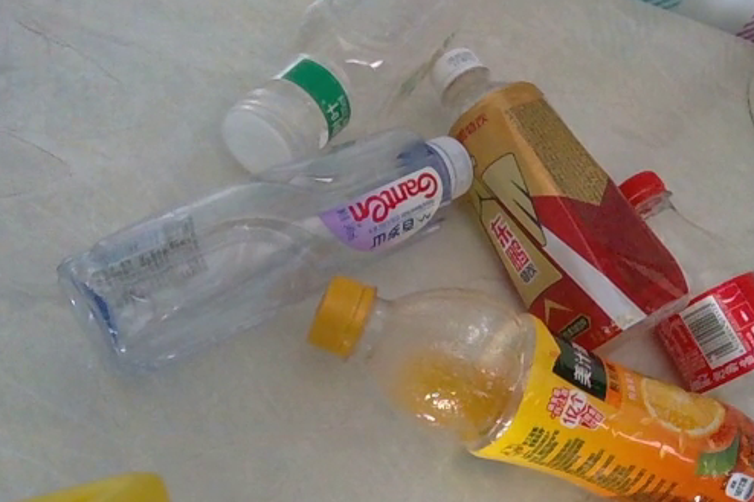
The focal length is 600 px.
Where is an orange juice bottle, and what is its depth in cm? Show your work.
Location: (472, 366)
Endpoints: (512, 463), (567, 342)
Apparent size = sqrt((567 - 512)^2 + (463 - 342)^2) = 133 px
Real size ≈ 5.3 cm
Distance from the camera = focal length * real size / apparent size = 600 * 5.3 / 133 = 23.9 cm
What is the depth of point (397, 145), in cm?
27.0
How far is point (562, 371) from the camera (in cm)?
23.5
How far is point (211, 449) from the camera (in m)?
0.226
